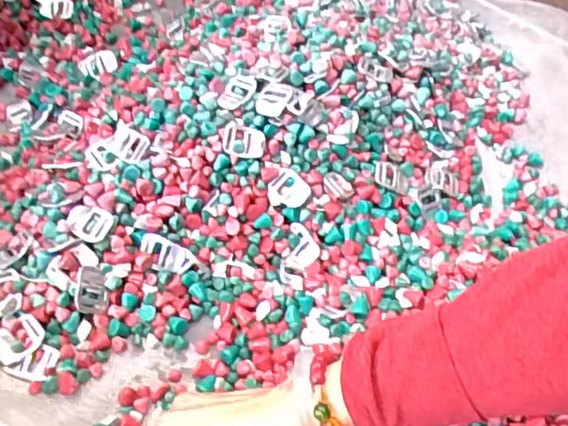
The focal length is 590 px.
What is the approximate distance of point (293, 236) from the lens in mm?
539

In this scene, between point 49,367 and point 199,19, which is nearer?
point 49,367

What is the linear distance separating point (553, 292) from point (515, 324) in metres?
0.024

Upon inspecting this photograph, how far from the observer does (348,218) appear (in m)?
0.547

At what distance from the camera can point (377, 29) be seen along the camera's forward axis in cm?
67.2

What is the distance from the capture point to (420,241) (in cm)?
54.1

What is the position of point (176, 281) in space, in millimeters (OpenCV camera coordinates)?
(-93, 59, 510)

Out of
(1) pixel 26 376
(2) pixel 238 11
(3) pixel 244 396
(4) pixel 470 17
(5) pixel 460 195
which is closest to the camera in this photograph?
(3) pixel 244 396

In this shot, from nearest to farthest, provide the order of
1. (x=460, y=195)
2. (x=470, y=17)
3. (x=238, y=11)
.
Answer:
(x=460, y=195) → (x=238, y=11) → (x=470, y=17)

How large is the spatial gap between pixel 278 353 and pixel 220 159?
0.181 metres

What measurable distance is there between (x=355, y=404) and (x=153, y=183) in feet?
0.933

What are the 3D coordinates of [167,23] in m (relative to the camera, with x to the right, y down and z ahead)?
(-0.144, -0.235, 0.734)

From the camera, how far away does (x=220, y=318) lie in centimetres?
50.5

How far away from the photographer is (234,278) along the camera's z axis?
0.524 meters

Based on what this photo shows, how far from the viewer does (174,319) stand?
50.0 centimetres

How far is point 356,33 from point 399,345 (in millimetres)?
418

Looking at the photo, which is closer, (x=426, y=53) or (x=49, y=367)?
(x=49, y=367)

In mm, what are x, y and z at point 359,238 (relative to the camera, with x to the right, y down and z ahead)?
(68, 24, 536)

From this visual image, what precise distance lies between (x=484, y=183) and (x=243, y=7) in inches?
13.65

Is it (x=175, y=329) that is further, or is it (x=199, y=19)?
(x=199, y=19)

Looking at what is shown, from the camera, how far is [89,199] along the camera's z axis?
510mm

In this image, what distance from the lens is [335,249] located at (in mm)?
534

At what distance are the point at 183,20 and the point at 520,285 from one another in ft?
1.887
